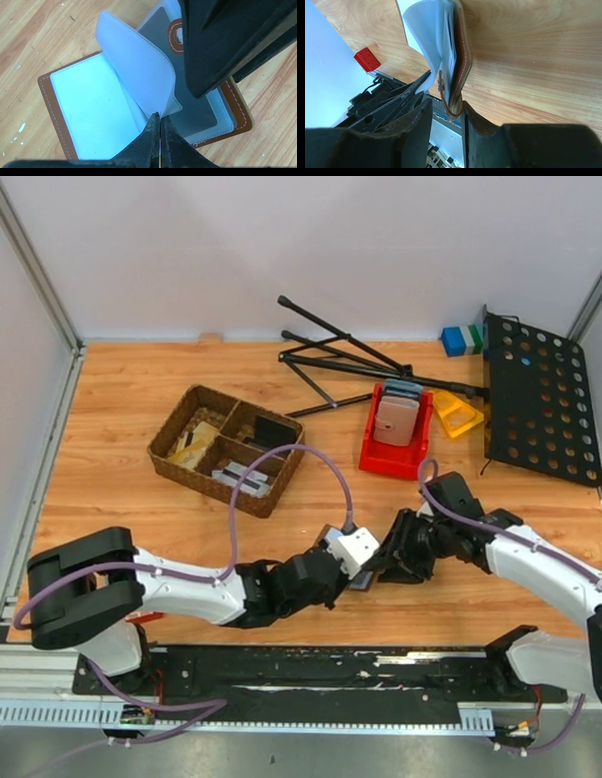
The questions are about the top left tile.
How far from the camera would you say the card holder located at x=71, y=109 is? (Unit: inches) 7.6 in.
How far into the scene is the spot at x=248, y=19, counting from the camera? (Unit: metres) 0.067 m.
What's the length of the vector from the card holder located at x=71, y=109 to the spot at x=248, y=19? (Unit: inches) 6.4 in.
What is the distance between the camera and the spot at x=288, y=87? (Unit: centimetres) 17.5 cm.
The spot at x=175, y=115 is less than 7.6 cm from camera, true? No.
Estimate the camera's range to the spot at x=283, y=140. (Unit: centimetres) 16.9 cm.
